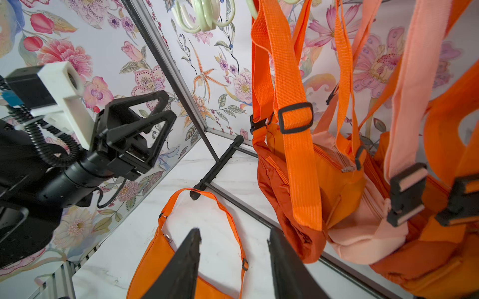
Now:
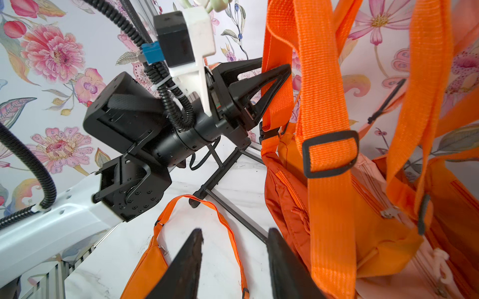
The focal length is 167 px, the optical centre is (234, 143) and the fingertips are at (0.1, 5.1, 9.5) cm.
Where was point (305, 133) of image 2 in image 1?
[279, 104]
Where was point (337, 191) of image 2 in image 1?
[303, 144]
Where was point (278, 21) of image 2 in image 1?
[257, 35]
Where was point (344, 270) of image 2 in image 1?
[313, 203]
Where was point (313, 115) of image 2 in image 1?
[283, 92]
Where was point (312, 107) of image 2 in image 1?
[282, 87]
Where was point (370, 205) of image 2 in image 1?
[335, 168]
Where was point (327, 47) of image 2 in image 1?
[287, 51]
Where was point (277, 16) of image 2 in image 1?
[257, 32]
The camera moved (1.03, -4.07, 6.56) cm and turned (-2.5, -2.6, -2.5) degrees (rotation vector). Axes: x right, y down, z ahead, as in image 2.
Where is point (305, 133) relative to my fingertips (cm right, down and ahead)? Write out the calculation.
Match in image 1: (279, 104)
Lens distortion: small, but non-square pixels can throw off triangulation
Depth by eye: about 12.0 cm
Right of the camera = (x - centre x) * depth / focal length = (305 - 234) * 12.0 / 167 = 5.1 cm
Down from the camera = (y - centre y) * depth / focal length = (133 - 143) * 12.0 / 167 = -0.7 cm
From the fingertips = (right, down, depth) - fingertips = (5.1, -0.7, 12.0) - (0.1, 5.1, 9.5) = (5.0, -5.8, 2.5) cm
Would the fingertips close on that exact spot? no
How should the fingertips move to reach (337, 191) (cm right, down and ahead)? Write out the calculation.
Match in image 1: (303, 144)
Lens distortion: small
With the camera's turn undone = (303, 144) rotated by (2.5, 2.6, 2.5) degrees = (312, 140)
Disparity in y = 140 - 191 = -51 px
Pixels from centre = 140 - 143 = -3 px
Depth = (focal length * move down - pixels from centre * move ahead) / disparity = (167 * (-4.07) - (-3) * 6.56) / (-51) = (-679.69 - (-19.68)) / (-51) = -660.01 / (-51) = 12.9 cm
Right of the camera: about 8.0 cm
Down from the camera: about 3.5 cm
From the fingertips = (right, down, depth) - fingertips = (8.0, 3.5, 12.9) - (0.1, 5.1, 9.5) = (7.9, -1.6, 3.4) cm
Would the fingertips close on that exact spot? no
